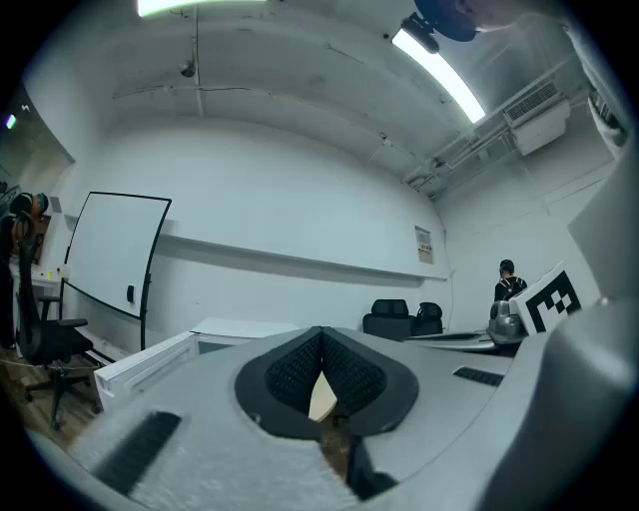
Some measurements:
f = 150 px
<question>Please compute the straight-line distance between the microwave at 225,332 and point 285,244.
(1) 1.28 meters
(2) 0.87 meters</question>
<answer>2</answer>
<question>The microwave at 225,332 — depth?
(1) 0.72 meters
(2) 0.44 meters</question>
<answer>2</answer>
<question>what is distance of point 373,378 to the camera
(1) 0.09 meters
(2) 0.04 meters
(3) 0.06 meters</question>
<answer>3</answer>
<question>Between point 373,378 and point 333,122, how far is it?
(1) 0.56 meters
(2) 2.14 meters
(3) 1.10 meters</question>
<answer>2</answer>
